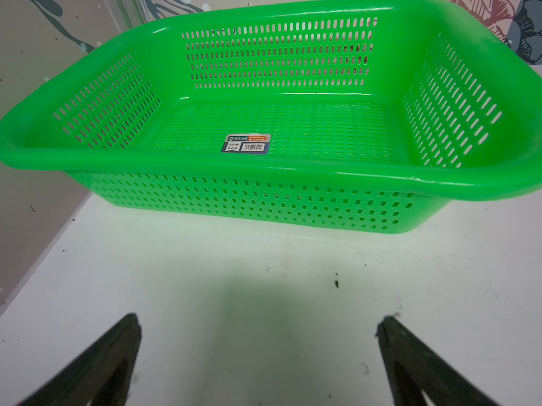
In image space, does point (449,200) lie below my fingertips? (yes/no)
no

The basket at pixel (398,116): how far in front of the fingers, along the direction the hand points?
221mm

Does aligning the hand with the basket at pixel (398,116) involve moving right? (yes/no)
yes

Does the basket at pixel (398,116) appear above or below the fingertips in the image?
above

